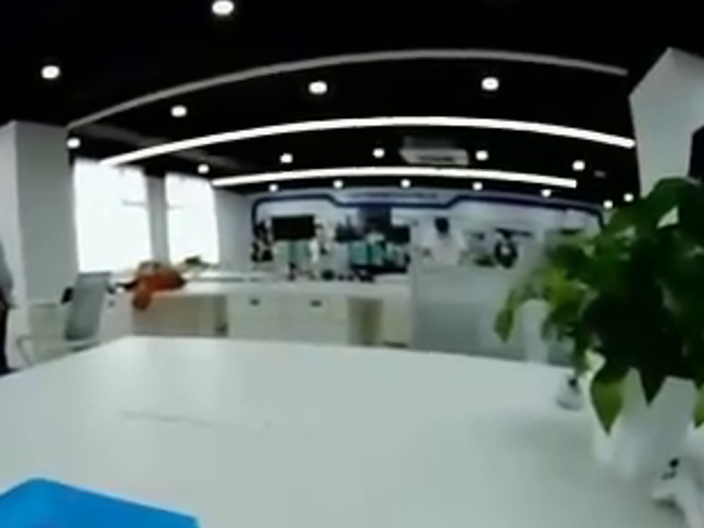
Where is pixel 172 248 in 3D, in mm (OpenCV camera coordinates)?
(-2083, -242, 5461)

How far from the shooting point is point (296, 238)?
18.948ft

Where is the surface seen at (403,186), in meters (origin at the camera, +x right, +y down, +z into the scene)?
(0.646, -0.956, 5.830)

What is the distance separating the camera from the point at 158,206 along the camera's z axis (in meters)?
5.678

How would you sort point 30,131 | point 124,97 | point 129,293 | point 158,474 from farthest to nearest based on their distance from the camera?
point 124,97, point 30,131, point 129,293, point 158,474

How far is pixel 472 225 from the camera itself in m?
5.525

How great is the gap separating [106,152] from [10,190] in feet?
6.443

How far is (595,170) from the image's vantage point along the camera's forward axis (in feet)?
17.653

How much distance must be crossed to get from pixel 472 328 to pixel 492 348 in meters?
0.108

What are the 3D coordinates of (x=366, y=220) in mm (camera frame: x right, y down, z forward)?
(191, -525, 5823)

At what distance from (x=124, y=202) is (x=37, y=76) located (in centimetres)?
253.7

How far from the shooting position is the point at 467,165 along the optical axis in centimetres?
574.2

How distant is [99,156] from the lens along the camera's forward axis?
5111mm

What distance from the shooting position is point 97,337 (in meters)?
2.073

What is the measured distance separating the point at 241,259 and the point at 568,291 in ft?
18.865

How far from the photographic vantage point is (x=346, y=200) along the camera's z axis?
5.912 meters

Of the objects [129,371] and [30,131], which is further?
[30,131]

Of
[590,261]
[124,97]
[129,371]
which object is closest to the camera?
[590,261]

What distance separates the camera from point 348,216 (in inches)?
231.61

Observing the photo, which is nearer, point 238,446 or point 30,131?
point 238,446

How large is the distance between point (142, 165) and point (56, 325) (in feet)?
11.021

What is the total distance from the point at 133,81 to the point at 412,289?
10.591ft

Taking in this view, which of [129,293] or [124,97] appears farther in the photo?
[124,97]
